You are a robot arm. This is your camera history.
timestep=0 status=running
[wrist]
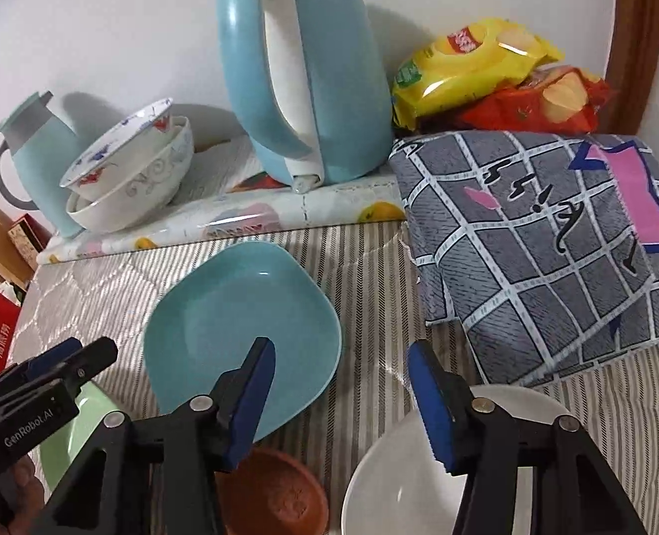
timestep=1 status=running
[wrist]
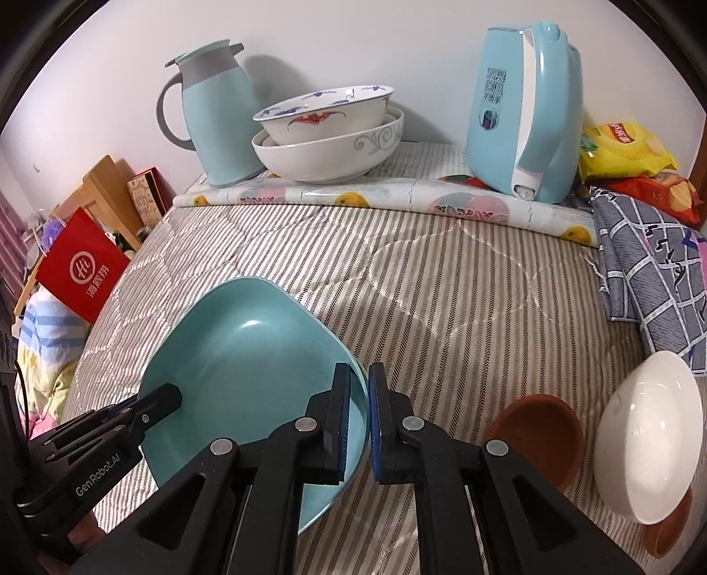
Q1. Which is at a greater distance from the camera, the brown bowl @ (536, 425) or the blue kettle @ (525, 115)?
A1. blue kettle

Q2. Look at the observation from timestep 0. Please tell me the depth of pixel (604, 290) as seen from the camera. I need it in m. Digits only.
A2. 0.143

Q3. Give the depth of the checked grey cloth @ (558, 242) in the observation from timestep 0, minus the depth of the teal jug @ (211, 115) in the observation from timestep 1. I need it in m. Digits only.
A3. -0.112

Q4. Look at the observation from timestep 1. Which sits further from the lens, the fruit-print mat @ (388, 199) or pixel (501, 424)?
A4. fruit-print mat @ (388, 199)

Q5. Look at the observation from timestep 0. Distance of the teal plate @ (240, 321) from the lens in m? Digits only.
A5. 0.223

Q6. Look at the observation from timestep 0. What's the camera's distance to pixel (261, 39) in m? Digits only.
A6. 0.133

